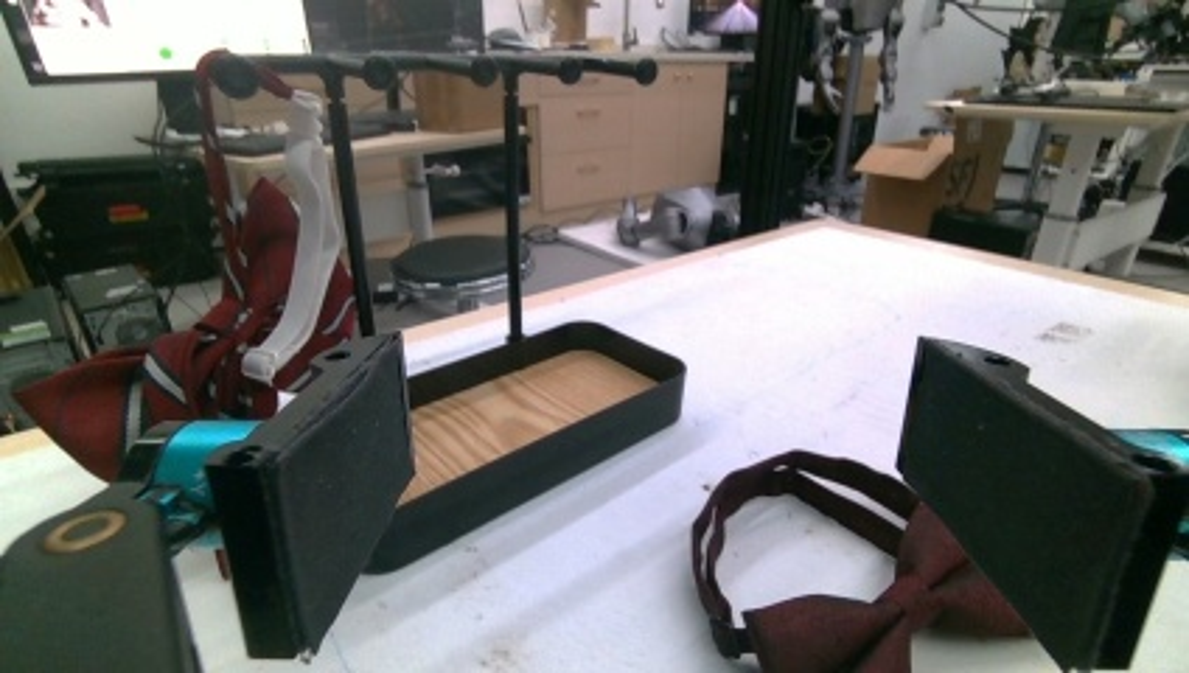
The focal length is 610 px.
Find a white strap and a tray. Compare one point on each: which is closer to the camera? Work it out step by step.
White strap: pixel (307, 166), depth ~ 23.3 cm
Tray: pixel (531, 410), depth ~ 34.2 cm
Comparison: 23.3 < 34.2
Closer to the camera: white strap
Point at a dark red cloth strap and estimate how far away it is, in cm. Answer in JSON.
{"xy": [814, 635], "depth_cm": 19.0}
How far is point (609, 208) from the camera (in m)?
3.284
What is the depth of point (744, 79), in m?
3.483
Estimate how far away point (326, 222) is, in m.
0.254
